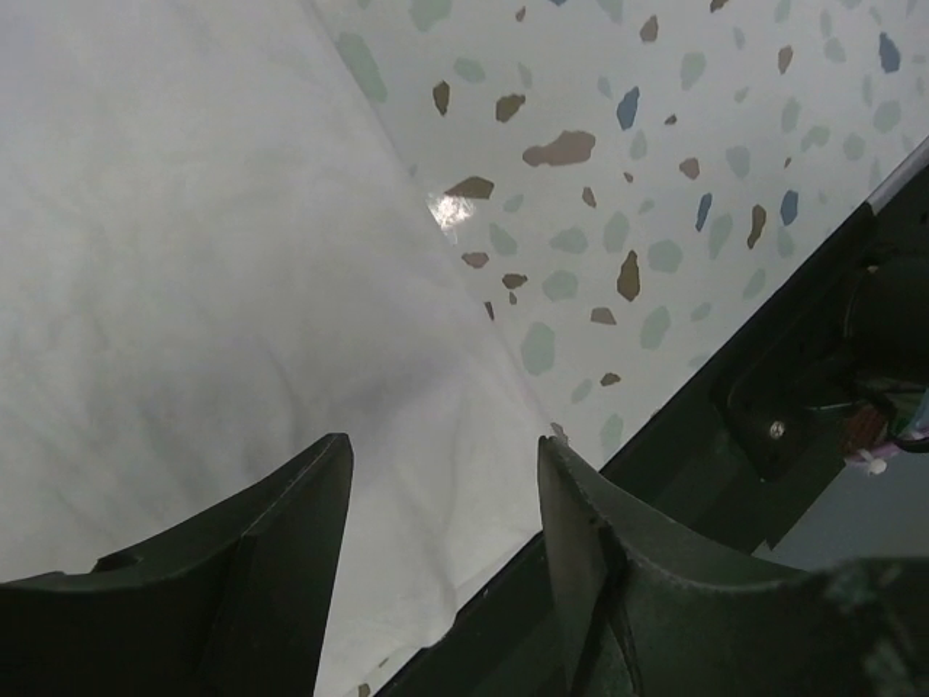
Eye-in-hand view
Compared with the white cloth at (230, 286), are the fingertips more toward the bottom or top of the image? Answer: The fingertips are nearer the bottom of the image than the white cloth at (230, 286).
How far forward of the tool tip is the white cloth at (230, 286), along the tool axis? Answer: Approx. 5.0 centimeters.
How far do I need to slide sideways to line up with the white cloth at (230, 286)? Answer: It's 6.6 centimeters left.
